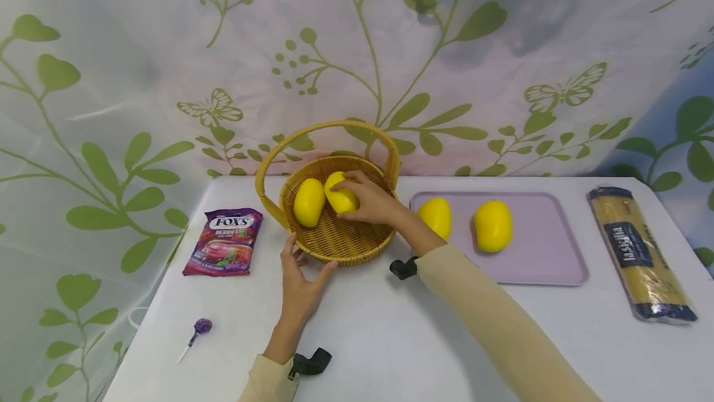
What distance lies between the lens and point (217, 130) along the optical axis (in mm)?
583

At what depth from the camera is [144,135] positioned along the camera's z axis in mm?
548

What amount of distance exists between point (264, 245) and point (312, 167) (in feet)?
0.696

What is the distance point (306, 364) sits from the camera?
439 mm

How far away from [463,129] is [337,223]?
331 mm

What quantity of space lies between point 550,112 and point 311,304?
56.1 cm

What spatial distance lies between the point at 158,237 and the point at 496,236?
2.169 ft

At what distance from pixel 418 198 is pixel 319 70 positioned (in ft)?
1.148

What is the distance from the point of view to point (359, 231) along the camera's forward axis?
0.599 meters

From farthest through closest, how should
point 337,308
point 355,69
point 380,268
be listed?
point 380,268
point 337,308
point 355,69

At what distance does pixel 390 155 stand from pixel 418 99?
0.377ft

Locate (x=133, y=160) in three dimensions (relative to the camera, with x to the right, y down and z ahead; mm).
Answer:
(-435, -88, 562)

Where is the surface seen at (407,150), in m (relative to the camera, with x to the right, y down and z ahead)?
(0.107, -0.120, 0.612)

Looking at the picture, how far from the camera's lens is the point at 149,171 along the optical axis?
597 millimetres

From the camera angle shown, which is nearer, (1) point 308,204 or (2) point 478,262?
(2) point 478,262

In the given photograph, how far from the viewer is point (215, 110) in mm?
532

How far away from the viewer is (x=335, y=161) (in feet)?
2.172

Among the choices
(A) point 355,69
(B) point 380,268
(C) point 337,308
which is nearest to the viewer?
(A) point 355,69

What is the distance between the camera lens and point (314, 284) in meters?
0.487

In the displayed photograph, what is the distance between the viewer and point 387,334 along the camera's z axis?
48.6 centimetres

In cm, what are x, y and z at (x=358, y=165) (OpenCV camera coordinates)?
(0.3, -8.9, 64.8)

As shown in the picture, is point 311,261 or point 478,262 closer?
point 478,262

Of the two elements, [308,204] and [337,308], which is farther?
[308,204]
